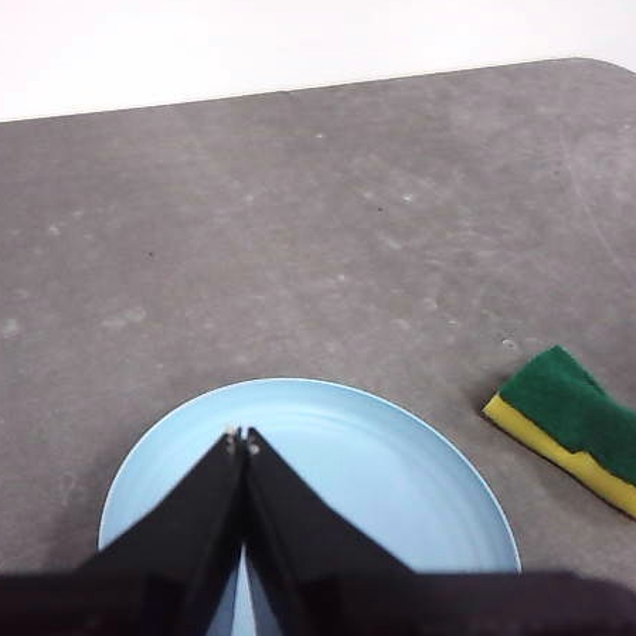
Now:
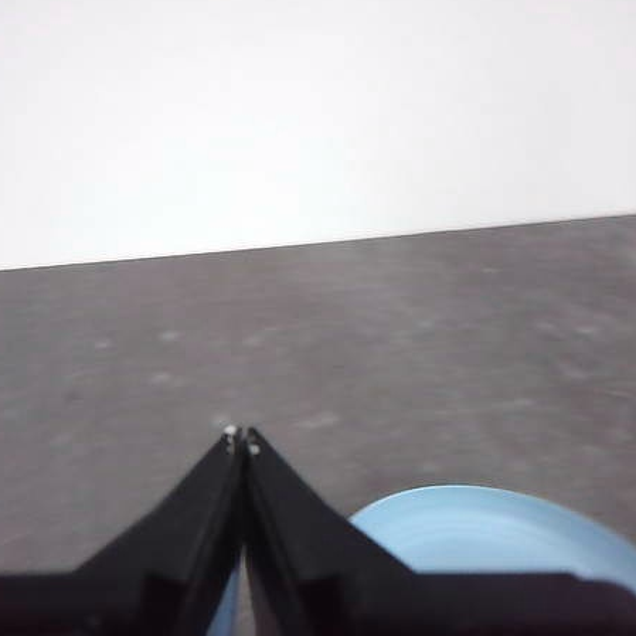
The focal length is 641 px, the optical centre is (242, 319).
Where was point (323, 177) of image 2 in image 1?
[134, 28]
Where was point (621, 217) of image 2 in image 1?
[449, 73]
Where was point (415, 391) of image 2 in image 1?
[233, 275]
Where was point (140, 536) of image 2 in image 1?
on the gripper
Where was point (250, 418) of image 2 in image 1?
[46, 320]
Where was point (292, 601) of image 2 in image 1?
on the gripper
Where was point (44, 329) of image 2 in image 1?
out of view
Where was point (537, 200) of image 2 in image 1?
[368, 55]
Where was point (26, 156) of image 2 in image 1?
out of view
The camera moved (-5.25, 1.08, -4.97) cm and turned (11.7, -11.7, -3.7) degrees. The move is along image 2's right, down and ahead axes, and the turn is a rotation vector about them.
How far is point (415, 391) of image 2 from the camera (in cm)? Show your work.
Same point in image 1: (233, 275)
Lens distortion: small
Corrected for the turn = (233, 275) rotated by (-11.7, 11.7, 3.7) degrees = (365, 411)
Disparity in x = 365 − 415 = -50 px
Pixels from centre = 365 − 242 = 123 px
Depth = (focal length × move right − pixels from centre × move ahead) ÷ disparity = (641 × (-5.25) − 123 × (-4.97)) ÷ (-50) = (-3365.25 − (-611.31)) ÷ (-50) = -2753.94 ÷ (-50) = 55.1 cm
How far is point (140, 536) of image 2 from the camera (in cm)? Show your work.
Same point in image 1: it moves with the camera, so can't triangulate
Estimated depth ≈ 8.8 cm
